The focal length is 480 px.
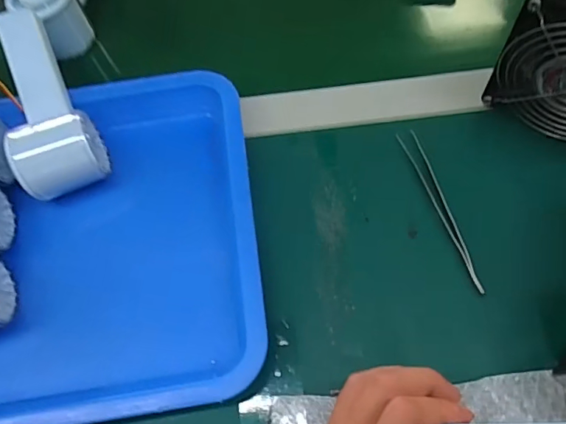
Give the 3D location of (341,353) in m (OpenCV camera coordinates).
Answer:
(0.042, 0.100, 0.341)

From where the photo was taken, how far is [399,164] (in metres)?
0.395

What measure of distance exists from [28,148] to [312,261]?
0.227 metres

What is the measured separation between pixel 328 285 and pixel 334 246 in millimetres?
31

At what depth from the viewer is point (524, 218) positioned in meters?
0.419

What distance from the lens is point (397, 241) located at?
369 mm

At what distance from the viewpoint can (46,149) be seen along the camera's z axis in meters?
0.368

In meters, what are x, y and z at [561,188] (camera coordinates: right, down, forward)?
(0.238, -0.020, 0.402)

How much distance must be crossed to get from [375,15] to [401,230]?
664mm

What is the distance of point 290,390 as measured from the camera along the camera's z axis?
0.337 meters

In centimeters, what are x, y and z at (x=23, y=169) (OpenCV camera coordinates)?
(-19.1, -3.1, 36.9)

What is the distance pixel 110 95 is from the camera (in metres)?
0.417

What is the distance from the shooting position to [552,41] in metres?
0.323

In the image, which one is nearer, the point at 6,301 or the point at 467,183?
the point at 6,301

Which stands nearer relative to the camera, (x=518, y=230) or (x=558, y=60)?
(x=558, y=60)

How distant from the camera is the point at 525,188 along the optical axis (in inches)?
16.41

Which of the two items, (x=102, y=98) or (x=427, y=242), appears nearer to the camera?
(x=427, y=242)

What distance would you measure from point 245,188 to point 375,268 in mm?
115

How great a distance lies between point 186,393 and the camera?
0.317m

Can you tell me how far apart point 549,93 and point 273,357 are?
287mm

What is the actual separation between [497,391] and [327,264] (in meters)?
0.145
